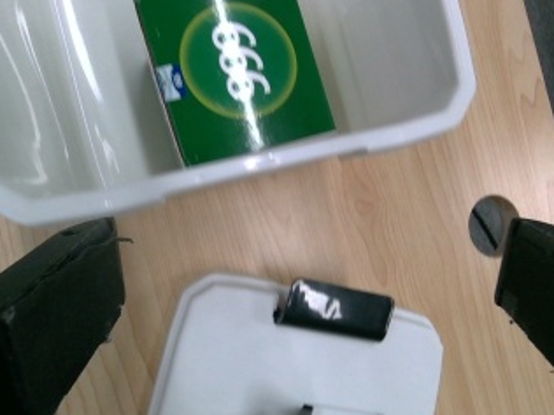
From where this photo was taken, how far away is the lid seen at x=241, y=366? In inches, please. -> 8.6
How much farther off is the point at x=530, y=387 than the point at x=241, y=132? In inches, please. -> 5.1
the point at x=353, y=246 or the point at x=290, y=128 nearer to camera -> point at x=290, y=128
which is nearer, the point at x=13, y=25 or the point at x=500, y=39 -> point at x=13, y=25
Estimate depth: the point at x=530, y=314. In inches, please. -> 3.1
